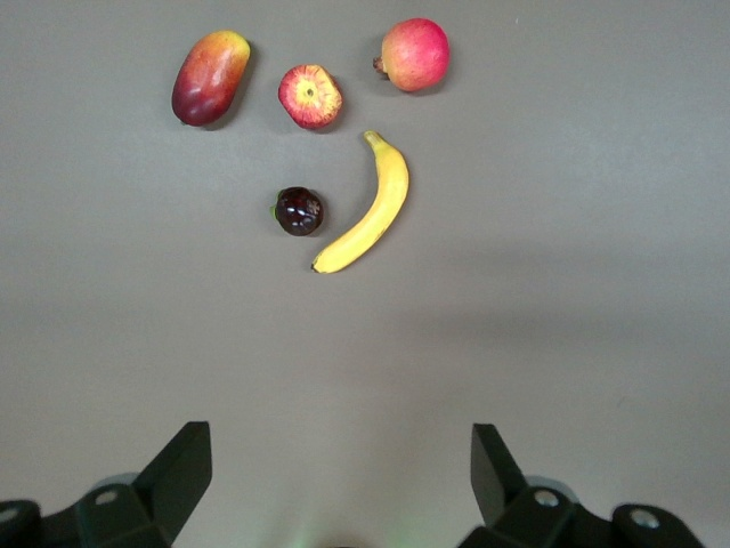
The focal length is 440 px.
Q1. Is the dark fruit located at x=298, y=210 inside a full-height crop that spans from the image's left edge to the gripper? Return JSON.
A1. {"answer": "yes"}

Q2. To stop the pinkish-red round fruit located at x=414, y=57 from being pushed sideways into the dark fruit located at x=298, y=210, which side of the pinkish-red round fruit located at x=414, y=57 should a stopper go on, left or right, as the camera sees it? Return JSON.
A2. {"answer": "left"}

